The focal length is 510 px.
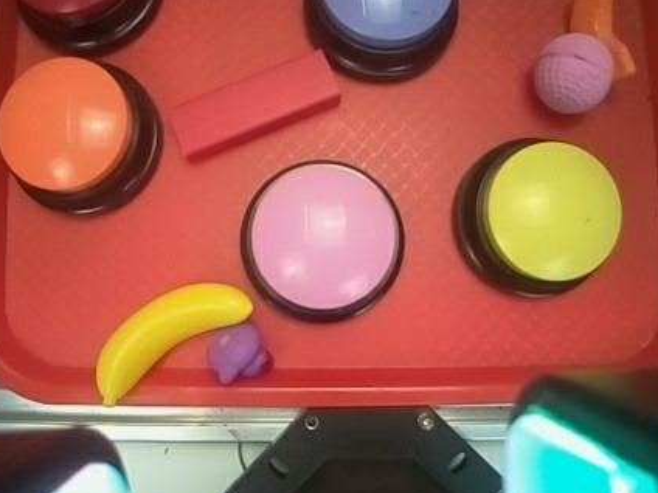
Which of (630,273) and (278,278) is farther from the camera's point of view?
(630,273)

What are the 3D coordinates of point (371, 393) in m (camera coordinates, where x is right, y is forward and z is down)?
(0.022, 0.264, 0.076)

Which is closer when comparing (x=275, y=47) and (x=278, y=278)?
(x=278, y=278)

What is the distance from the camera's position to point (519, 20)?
303 mm

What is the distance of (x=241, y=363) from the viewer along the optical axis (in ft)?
0.850

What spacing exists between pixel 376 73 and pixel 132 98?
130mm

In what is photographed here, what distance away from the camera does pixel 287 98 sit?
0.919 feet

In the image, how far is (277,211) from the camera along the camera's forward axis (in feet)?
0.837

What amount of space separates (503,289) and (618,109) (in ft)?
0.428

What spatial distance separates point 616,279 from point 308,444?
198mm

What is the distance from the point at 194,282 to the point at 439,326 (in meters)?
0.138

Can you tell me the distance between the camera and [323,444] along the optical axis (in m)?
0.255

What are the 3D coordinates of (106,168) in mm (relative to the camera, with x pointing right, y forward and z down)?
(-111, 254, -39)

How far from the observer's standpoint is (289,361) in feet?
0.915

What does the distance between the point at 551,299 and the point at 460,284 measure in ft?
0.177

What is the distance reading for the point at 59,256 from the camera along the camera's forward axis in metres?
0.279

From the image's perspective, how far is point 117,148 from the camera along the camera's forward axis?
255mm

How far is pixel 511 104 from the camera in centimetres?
29.8

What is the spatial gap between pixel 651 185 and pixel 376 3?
191 millimetres

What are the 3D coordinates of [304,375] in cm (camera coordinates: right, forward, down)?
(-1.3, 27.3, 7.0)
